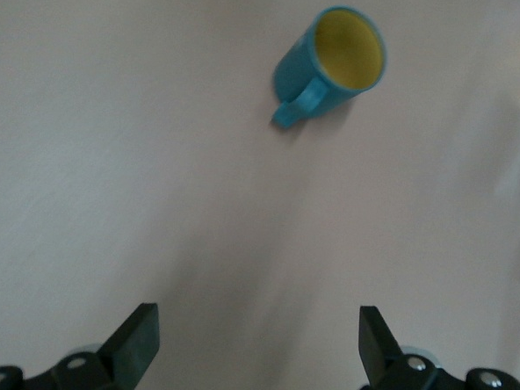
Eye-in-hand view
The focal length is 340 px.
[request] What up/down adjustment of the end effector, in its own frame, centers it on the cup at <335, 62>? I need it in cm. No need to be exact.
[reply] 17 centimetres up
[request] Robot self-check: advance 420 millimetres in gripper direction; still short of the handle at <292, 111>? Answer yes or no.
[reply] no
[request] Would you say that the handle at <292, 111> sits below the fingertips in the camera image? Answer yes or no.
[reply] no
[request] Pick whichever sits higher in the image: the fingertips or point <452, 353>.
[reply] the fingertips
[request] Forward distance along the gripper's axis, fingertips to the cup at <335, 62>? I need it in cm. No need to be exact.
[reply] about 19 centimetres
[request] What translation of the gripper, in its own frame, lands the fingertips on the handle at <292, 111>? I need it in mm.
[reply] 21 millimetres right, 116 millimetres up, 169 millimetres forward
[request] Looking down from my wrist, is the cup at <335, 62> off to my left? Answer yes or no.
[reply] no
